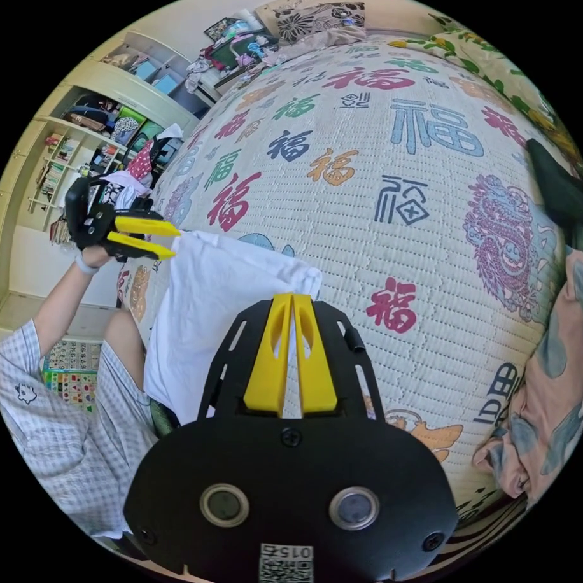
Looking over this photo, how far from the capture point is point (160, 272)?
0.386 metres

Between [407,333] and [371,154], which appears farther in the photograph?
[371,154]

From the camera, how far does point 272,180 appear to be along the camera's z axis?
24.6cm

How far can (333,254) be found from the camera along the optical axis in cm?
18.8

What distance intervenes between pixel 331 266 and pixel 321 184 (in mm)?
113

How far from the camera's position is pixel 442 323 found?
0.127m

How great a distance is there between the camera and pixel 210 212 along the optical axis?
31.0 cm

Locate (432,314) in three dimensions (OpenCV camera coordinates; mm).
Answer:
(130, 19, 133)

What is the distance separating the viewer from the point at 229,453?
3.7cm

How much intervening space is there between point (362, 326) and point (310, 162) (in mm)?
232

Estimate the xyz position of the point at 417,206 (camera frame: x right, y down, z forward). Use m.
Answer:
(0.133, -0.092, 0.150)

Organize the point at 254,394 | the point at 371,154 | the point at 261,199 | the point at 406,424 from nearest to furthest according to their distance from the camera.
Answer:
1. the point at 254,394
2. the point at 406,424
3. the point at 371,154
4. the point at 261,199

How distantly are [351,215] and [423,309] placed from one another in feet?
0.408

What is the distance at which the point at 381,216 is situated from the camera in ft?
0.553

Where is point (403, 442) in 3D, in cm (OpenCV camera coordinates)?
(3.6, 4.8, 3.7)

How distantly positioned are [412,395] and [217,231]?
0.350 m

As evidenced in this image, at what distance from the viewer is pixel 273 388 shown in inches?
2.44

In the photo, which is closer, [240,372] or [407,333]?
[240,372]

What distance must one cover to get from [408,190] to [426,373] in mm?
191

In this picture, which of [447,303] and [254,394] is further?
[447,303]

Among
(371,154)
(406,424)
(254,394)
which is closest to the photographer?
(254,394)

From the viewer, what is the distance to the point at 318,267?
19.4 centimetres

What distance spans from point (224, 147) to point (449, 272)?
53.4 centimetres
